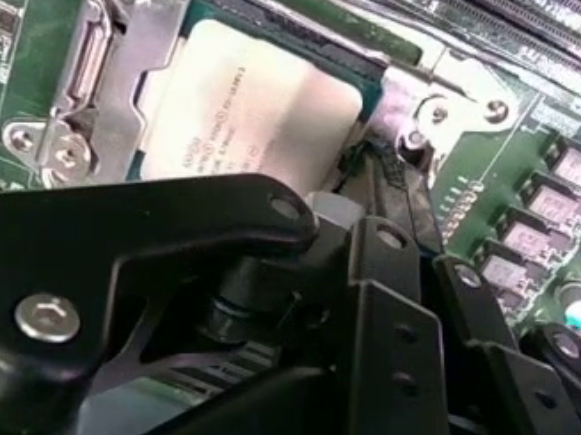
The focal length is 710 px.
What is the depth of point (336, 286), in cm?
11.2
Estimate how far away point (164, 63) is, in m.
0.148
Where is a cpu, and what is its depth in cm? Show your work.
Pixel: (247, 107)
Edges: (157, 89), (330, 166)
Apparent size = √((330 - 157)² + (166 - 89)²) = 189 px
Actual size ≈ 4.1 cm
Distance = focal length · actual size / apparent size = 710 · 4.1 / 189 = 15.4 cm
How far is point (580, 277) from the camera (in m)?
0.179
